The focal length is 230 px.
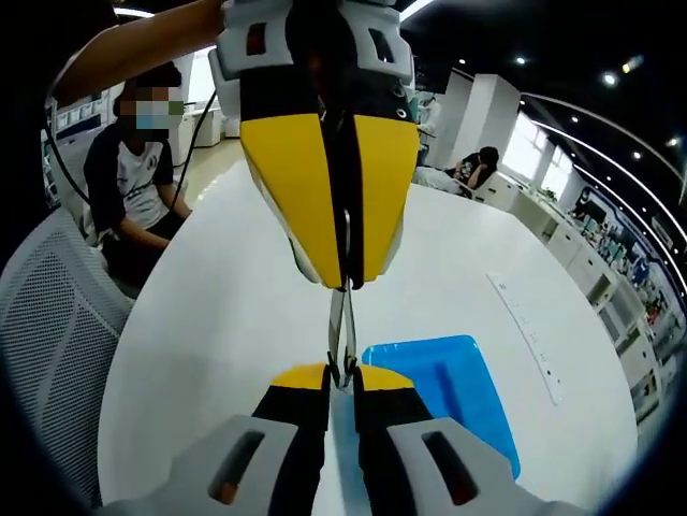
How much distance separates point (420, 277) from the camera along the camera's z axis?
340 mm

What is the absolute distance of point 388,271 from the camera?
1.101ft

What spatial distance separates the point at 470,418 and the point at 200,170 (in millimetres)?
3210

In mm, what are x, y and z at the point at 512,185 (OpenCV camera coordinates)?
(2232, -1034, 2313)

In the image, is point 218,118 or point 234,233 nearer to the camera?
point 234,233

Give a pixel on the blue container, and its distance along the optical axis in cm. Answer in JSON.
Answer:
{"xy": [447, 391], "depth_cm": 19.7}

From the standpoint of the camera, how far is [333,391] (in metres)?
0.19

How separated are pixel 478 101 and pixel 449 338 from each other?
14.885ft

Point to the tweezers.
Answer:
[342, 318]

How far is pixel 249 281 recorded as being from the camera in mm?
265

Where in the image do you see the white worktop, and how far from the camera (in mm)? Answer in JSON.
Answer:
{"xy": [215, 355], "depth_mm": 182}

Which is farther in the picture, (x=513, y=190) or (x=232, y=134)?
(x=232, y=134)

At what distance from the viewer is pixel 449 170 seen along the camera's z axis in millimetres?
2123

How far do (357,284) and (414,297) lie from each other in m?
0.26

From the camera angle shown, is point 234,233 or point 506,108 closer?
point 234,233

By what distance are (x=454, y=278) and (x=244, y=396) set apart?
35.1cm

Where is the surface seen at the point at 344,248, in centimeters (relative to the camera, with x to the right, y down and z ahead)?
(-0.1, -0.4, 6.2)

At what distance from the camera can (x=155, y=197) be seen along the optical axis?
592 millimetres

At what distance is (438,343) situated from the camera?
19.0 centimetres

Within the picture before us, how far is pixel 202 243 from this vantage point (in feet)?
0.97
